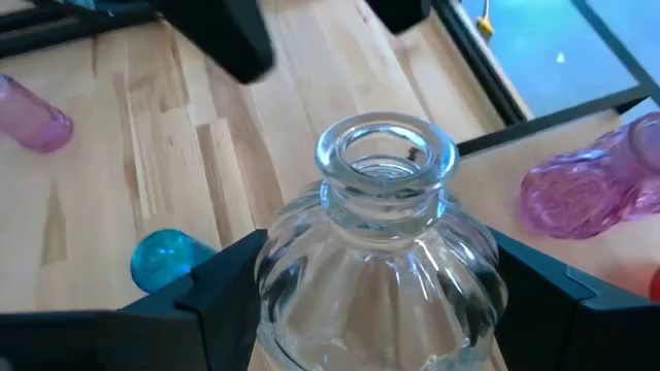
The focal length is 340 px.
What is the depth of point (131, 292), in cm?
38.7
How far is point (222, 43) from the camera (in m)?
0.061
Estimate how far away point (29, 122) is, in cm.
41.6
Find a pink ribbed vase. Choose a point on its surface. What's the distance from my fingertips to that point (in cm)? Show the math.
Where the fingertips would meet: pixel (369, 241), depth ≈ 10.9 cm
Pink ribbed vase: pixel (592, 189), depth ≈ 20.2 cm
Ahead = object depth - fingertip depth = 20.2 - 10.9 = 9.3 cm
Right of the fingertips ≈ 14.5 cm
Down from the fingertips ≈ -1.6 cm
Distance = √(ahead² + right² + down²) = √(9.3² + 14.5² + (-1.6)²) = 17.3 cm
